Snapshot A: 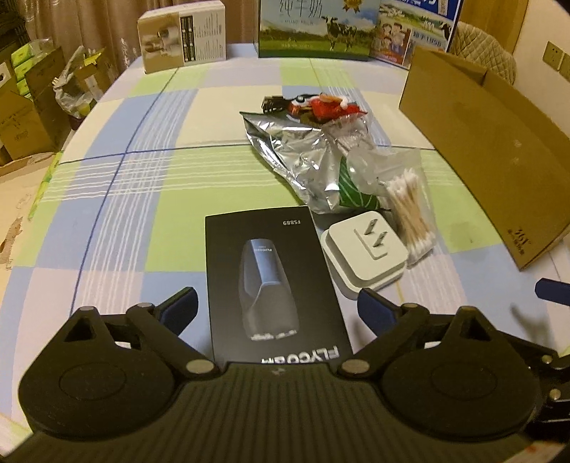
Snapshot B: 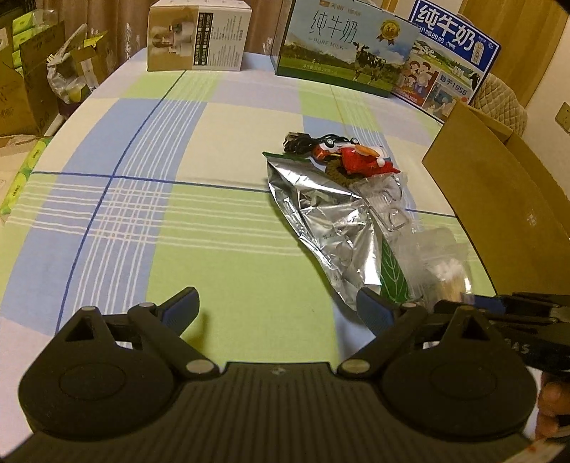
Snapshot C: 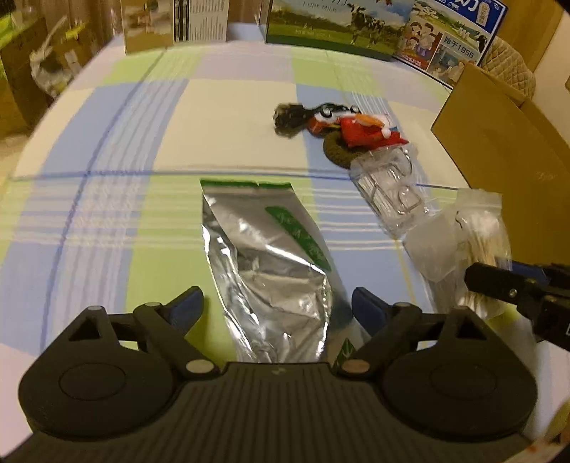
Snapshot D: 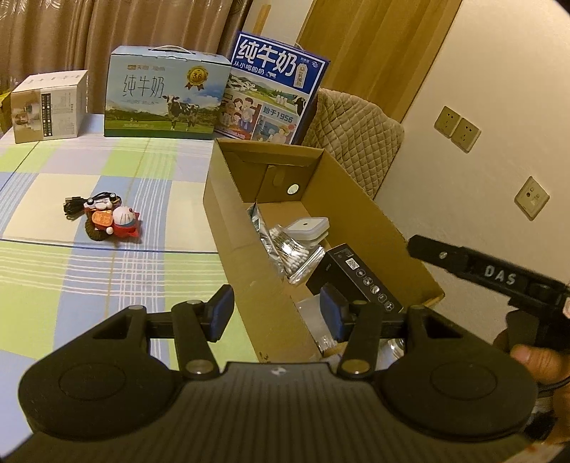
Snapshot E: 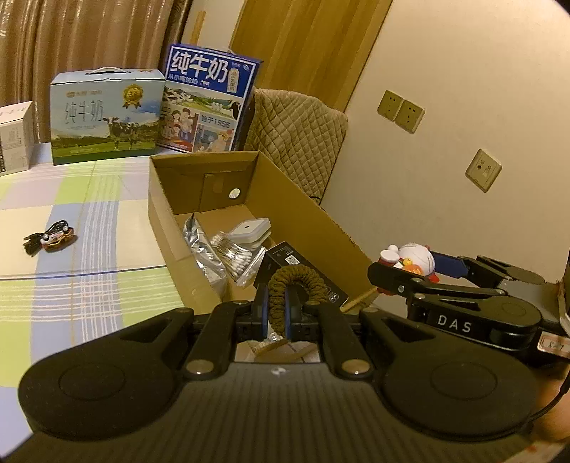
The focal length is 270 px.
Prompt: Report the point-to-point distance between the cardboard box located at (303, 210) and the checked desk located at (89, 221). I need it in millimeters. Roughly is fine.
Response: 376

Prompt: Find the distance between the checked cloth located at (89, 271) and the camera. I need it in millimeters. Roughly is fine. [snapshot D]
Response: 284

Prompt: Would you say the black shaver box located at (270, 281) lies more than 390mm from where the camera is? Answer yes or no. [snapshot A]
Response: No.

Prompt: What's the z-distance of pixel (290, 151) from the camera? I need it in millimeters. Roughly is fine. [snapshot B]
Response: 301

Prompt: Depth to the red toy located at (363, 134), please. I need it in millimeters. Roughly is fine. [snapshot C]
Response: 231

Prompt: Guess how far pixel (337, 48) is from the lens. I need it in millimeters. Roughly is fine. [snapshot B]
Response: 422

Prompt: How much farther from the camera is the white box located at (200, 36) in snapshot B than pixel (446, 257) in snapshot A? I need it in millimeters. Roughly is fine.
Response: 133

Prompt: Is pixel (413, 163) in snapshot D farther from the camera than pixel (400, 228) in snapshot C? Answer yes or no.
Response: Yes.

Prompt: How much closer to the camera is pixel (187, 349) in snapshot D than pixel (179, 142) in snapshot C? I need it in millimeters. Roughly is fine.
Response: 172

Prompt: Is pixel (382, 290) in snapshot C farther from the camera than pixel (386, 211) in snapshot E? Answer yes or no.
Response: No.

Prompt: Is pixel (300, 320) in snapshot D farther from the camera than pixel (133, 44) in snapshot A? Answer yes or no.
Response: No.

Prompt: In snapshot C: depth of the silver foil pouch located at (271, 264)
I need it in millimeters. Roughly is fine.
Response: 138

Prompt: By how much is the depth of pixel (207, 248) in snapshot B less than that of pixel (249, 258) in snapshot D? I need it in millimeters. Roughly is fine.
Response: 61

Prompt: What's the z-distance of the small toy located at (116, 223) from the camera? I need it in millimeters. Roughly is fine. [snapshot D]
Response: 314

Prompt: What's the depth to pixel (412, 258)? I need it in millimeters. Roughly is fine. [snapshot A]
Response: 211

